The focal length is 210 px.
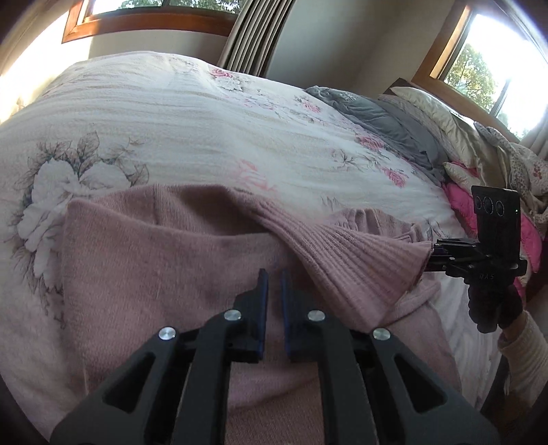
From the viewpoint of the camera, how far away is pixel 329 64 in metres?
1.415

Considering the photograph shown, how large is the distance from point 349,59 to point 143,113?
202.2 cm

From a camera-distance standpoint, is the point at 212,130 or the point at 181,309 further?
the point at 212,130

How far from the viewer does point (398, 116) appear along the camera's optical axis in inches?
34.08

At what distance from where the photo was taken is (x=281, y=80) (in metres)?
1.394

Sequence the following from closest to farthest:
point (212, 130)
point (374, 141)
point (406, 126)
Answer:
point (212, 130), point (374, 141), point (406, 126)

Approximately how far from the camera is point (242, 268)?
15.4 cm

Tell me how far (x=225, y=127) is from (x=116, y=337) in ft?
1.015

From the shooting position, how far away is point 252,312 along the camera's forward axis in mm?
85

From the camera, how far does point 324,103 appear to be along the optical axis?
88.3cm

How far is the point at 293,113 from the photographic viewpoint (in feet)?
1.883

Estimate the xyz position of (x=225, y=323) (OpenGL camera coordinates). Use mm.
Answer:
(-21, -40, -77)

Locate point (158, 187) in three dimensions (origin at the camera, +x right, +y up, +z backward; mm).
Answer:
(-100, 32, -157)

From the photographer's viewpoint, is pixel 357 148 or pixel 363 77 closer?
pixel 357 148

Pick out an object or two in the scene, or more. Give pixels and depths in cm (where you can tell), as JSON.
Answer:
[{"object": "bright pink cloth", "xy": [462, 205]}, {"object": "grey blanket", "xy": [376, 116], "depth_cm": 86.0}, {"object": "pink knitted sweater", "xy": [144, 274], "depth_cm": 12.1}, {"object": "floral bedspread", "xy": [205, 113], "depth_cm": 30.9}]

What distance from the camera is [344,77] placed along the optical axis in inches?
62.16

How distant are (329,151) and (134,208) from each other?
0.410 meters
